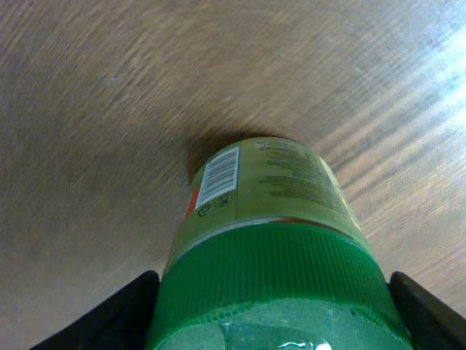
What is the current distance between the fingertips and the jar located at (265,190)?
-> 30 millimetres
